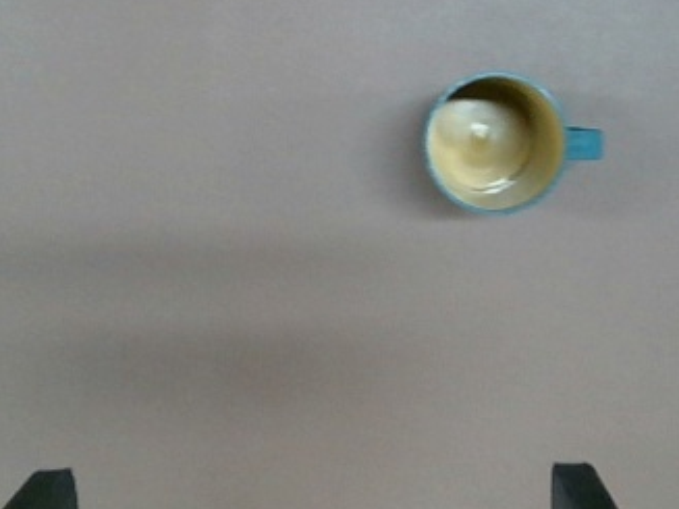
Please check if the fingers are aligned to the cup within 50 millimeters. No
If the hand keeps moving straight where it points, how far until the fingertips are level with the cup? I'd say 390 millimeters.
